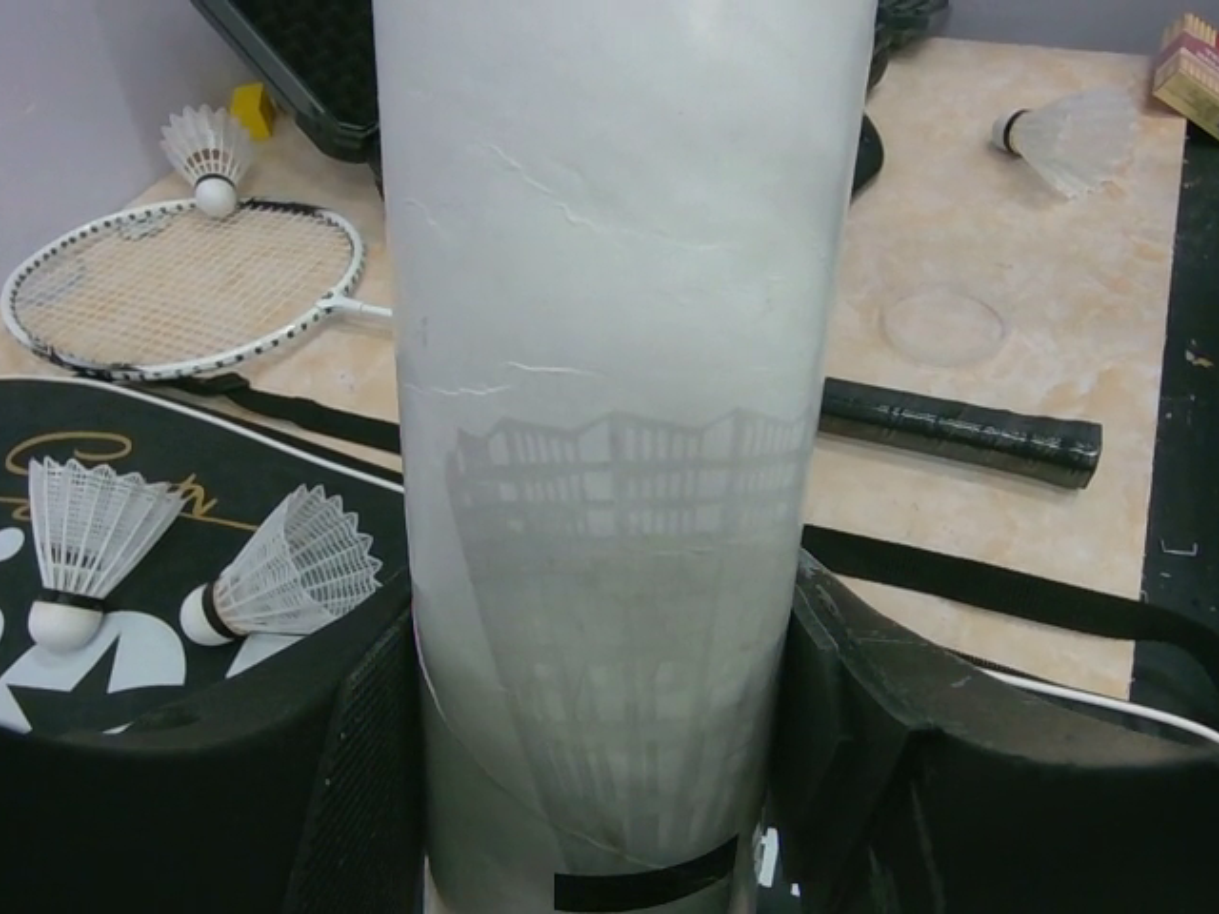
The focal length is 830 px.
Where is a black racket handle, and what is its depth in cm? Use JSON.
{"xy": [1046, 448], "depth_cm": 36.2}
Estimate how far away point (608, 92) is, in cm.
7.4
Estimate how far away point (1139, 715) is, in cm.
27.9
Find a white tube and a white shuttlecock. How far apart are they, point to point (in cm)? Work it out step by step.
White tube: at (619, 134), depth ≈ 7.5 cm
White shuttlecock: at (299, 576), depth ≈ 33.7 cm
Offset across the image ≈ 15.1 cm
Depth offset = 33.7 - 7.5 = 26.2 cm
Distance = √(offset across the image² + depth offset²) = √(15.1² + 26.2²) = 30.2 cm
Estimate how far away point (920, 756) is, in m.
0.069
